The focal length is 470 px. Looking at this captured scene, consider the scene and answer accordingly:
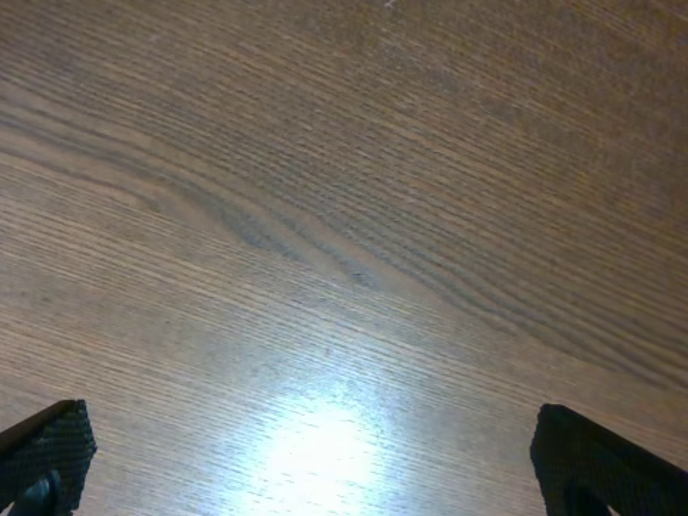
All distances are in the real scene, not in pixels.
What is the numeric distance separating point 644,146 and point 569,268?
0.061 metres

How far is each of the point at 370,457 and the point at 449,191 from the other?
0.447ft

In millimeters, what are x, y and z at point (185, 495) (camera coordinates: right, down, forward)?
(-79, 118, 225)

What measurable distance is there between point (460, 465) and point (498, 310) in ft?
0.280

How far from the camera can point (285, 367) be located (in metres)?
0.215

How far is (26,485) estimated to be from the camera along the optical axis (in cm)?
7.1

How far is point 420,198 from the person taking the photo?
0.204 m

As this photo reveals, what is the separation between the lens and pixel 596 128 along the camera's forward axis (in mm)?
208

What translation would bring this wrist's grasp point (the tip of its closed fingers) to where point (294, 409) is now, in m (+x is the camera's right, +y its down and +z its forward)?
(-0.016, 0.038, 0.127)

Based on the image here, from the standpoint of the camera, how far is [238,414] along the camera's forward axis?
0.218 meters

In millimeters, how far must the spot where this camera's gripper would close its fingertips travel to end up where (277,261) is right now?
114

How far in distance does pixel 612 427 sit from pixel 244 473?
0.191 meters

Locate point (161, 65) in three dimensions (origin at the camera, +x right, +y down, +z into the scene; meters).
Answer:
(-0.071, -0.075, 0.175)

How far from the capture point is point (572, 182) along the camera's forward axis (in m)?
0.213

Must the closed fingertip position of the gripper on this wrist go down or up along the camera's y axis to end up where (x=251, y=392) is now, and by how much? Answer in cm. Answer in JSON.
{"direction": "down", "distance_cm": 2.9}

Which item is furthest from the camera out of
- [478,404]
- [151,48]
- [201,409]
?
[478,404]

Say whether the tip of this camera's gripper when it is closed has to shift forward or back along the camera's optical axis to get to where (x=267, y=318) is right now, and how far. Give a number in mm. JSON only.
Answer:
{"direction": "forward", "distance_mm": 113}

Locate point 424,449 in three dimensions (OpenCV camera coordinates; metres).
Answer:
(0.040, 0.097, 0.238)

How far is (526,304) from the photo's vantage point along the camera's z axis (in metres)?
0.225

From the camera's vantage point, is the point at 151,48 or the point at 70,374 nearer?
the point at 151,48

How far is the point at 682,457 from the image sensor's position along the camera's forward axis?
0.263 meters

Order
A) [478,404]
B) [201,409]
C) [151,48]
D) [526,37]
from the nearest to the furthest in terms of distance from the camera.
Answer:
[151,48] → [526,37] → [201,409] → [478,404]

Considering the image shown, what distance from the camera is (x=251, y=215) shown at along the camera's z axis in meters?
0.195

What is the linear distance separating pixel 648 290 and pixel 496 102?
12.0cm

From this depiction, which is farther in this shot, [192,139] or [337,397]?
[337,397]

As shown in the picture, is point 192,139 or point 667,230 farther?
point 667,230

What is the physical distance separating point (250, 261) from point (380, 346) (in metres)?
0.073
